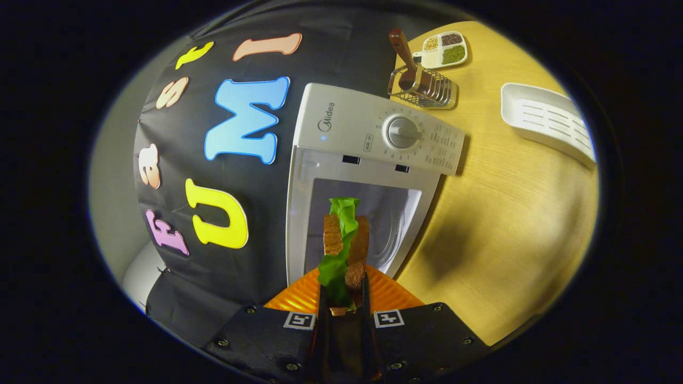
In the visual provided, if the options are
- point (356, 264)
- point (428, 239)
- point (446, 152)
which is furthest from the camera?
point (428, 239)

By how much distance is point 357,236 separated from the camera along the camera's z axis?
0.119m

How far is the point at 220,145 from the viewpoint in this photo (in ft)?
1.513

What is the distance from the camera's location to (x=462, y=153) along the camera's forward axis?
0.220 metres

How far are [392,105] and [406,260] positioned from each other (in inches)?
13.12

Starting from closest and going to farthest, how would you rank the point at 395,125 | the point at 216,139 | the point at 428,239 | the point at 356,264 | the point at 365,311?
the point at 365,311 < the point at 356,264 < the point at 395,125 < the point at 428,239 < the point at 216,139

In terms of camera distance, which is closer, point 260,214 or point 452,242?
point 452,242

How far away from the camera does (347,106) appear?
150mm

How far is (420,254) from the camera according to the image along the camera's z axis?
29.2 centimetres

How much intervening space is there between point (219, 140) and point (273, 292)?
2.624 feet

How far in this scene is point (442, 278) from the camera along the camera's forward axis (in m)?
0.219

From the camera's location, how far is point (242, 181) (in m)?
0.515

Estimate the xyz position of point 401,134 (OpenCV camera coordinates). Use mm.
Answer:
(64, -75, 166)

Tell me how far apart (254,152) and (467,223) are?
59.3 cm

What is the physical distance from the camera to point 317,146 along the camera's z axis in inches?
6.41

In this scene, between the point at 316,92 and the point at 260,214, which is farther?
the point at 260,214

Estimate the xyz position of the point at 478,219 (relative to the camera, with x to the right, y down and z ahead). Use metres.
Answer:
(0.195, 0.039, 0.184)

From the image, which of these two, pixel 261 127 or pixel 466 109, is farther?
pixel 261 127

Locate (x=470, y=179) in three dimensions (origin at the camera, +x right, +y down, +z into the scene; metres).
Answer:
(0.199, -0.028, 0.209)

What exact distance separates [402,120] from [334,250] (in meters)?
0.162

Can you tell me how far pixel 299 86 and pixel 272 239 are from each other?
2.043ft

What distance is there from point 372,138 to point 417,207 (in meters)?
0.153

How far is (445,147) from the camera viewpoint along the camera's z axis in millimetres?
190
